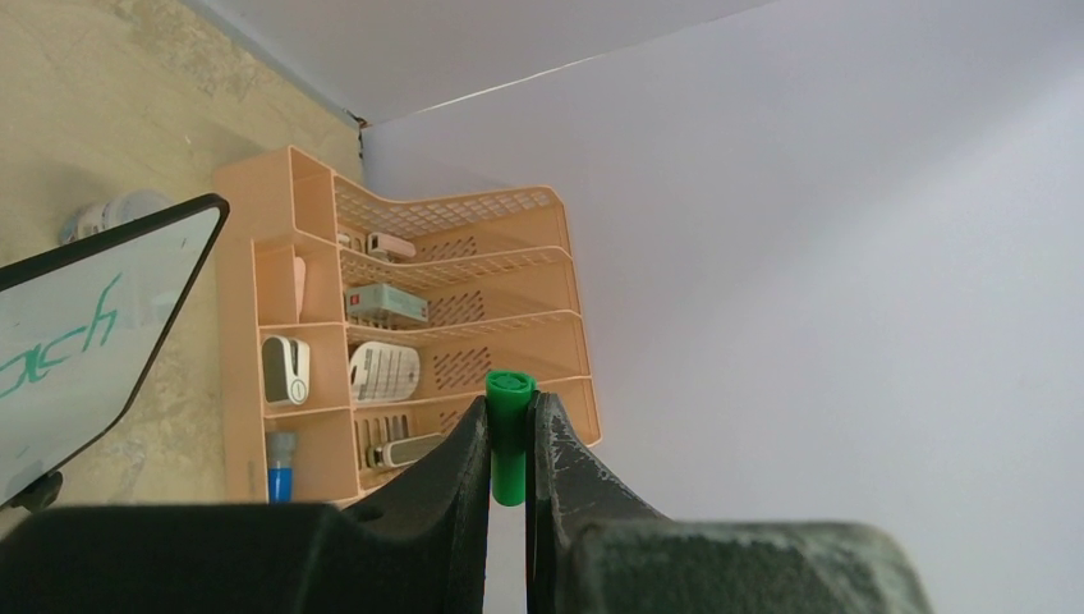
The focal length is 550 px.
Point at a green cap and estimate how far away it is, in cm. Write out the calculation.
Position in the image: (509, 384)
Edge pixels: (511, 371), (511, 505)
Size in the image = 505 - 371 = 134 px
True size: about 3.2 cm
Depth = focal length * true size / size in the image = 550 * 3.2 / 134 = 13.1 cm
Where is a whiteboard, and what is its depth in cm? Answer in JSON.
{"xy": [88, 314], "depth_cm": 23.2}
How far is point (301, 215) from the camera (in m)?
0.551
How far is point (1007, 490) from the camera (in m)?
0.576
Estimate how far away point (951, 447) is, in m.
0.596
